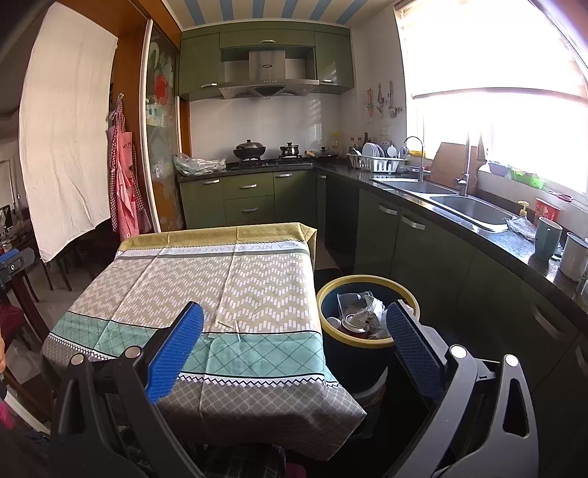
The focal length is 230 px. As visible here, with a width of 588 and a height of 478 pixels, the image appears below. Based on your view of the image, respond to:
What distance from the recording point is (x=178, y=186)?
1.858m

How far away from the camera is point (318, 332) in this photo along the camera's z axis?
0.335 m

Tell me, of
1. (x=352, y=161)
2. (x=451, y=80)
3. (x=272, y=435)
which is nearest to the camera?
(x=272, y=435)

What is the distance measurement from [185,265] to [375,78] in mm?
2107

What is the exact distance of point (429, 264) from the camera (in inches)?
26.89

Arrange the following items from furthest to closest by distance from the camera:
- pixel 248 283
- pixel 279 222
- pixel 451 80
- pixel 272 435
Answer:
pixel 279 222 → pixel 451 80 → pixel 248 283 → pixel 272 435

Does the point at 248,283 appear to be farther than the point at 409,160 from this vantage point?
No

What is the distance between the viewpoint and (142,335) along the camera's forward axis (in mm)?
307

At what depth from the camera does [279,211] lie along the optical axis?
209.3 cm

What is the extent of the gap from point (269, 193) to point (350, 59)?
167.7cm

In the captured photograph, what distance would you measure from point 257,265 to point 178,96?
211.2 centimetres

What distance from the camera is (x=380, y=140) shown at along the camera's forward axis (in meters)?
1.731

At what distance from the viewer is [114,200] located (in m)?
1.167

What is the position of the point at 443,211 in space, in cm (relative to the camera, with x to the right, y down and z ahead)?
(50.9, -10.6, 63.7)

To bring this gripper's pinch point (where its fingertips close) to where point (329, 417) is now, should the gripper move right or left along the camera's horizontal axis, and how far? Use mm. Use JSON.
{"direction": "right", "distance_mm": 44}

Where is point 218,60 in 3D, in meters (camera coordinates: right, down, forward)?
(-0.700, -1.727, 1.540)

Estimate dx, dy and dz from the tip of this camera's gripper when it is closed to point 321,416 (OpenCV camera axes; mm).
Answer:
(34, 174, 84)

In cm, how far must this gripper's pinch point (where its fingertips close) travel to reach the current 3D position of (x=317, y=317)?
26.5

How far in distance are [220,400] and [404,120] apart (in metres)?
1.867

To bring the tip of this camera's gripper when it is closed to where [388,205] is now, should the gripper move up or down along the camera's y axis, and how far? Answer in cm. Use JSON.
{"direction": "up", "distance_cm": 19.8}

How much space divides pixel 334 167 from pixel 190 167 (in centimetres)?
124.6

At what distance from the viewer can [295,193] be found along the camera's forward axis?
80.56 inches

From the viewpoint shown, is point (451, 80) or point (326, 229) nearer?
point (451, 80)

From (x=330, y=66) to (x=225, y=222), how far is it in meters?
1.891

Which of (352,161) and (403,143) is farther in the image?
(352,161)

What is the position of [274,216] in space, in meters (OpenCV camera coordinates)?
(-0.168, -0.246, 2.103)

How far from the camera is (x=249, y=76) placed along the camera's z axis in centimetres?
171.6
